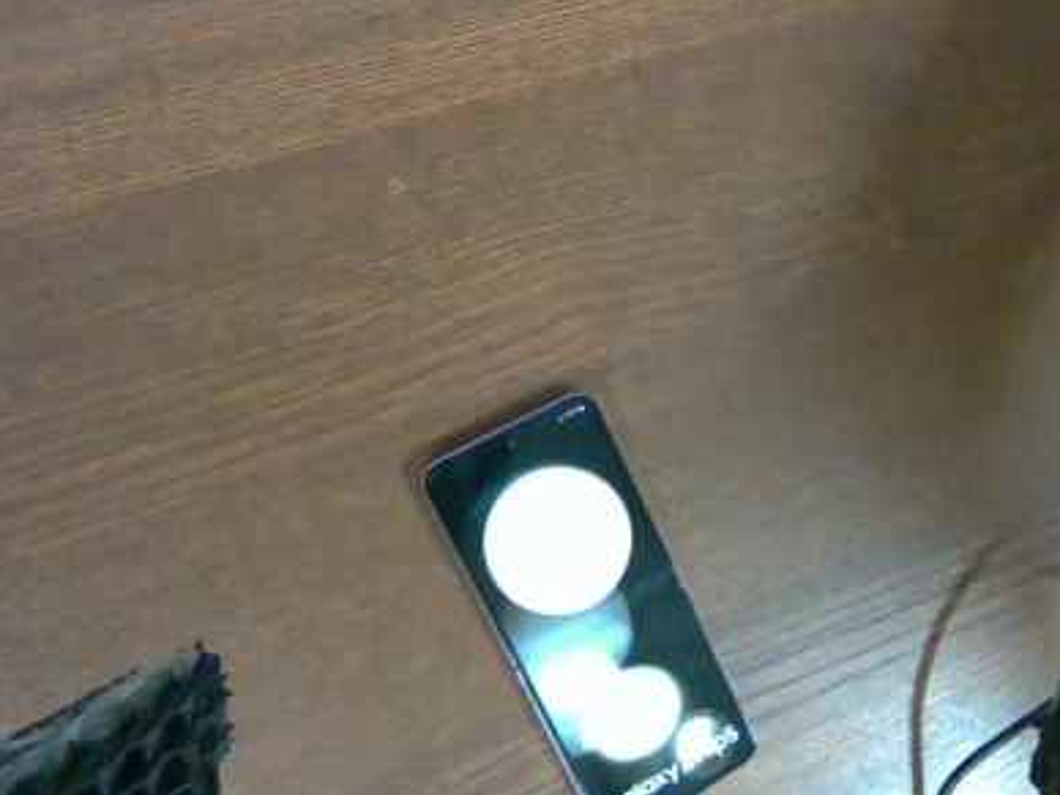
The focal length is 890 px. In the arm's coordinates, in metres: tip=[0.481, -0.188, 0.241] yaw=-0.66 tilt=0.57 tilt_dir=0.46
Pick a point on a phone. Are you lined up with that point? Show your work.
Phone: pixel (531, 493)
Where the gripper would land: (471, 527)
Offset right in the image ≈ 0.022 m
Offset up in the image ≈ 0.013 m
Image right, in the arm's axes = (cos(yaw), sin(yaw)) = (cos(-0.66), sin(-0.66)) = (0.790, -0.613)
Image up, in the arm's axes = (-sin(yaw), cos(yaw)) = (0.613, 0.790)
Move = offset right * image right + offset up * image up = 0.022 * (0.790, -0.613) + 0.013 * (0.613, 0.790) = (0.025, -0.003) m
Goal = tip + move = (0.481, -0.188) + (0.025, -0.003) = (0.506, -0.191) m
Distance to move = sqrt(0.025^2 + (-0.003)^2) = 0.025 m
Lined up (within 0.02 m)? 0.025 >= 0.02, so no
